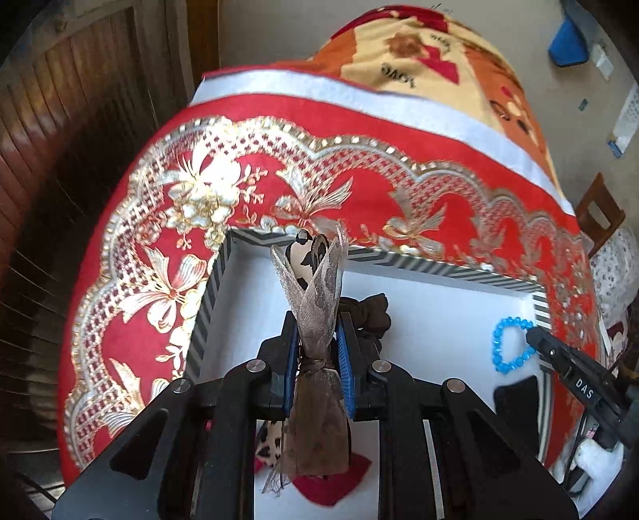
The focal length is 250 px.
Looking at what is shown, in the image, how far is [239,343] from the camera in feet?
0.533

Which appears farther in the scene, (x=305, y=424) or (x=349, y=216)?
(x=349, y=216)

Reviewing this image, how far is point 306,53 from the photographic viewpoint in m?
0.423

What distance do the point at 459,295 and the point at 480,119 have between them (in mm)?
253

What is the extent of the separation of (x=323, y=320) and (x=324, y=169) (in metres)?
0.167

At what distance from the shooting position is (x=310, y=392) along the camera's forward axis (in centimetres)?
9.6

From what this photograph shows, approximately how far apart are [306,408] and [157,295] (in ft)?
0.491

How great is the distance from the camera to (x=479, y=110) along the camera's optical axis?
0.247m

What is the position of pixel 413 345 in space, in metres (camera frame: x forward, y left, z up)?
(0.180, -0.078, -0.067)

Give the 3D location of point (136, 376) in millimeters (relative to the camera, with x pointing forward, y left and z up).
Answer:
(137, 138, -88)

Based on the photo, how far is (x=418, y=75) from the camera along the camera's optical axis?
0.815 ft

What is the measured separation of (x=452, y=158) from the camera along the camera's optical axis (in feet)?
0.790

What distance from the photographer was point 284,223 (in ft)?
0.709

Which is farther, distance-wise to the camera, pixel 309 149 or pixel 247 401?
pixel 309 149

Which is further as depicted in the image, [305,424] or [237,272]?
[237,272]

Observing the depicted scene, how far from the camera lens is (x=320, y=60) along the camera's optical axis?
27.6 centimetres

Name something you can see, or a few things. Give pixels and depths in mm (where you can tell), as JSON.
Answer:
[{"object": "scrunchie", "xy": [316, 308], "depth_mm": 101}, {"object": "black pouch", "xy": [519, 400]}, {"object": "blue bracelet", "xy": [507, 344]}, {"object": "tray", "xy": [256, 238], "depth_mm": 169}, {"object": "red bow", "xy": [340, 486]}]

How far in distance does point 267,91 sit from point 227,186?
4.90 inches
